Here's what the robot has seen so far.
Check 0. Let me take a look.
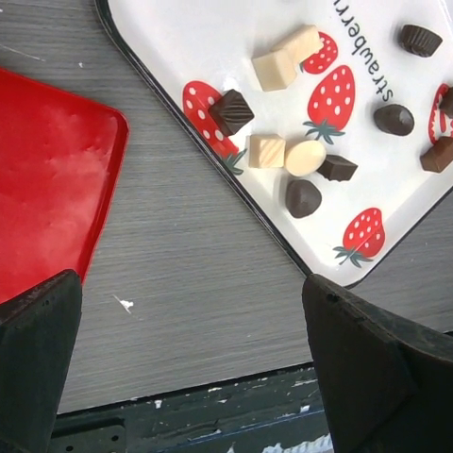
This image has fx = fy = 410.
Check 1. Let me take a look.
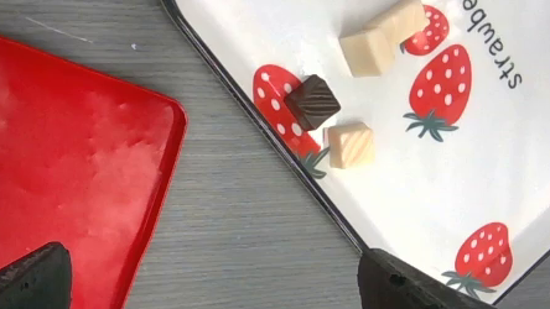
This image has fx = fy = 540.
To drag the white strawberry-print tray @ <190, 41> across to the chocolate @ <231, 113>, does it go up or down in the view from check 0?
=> down
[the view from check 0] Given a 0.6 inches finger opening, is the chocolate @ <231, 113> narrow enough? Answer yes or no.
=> no
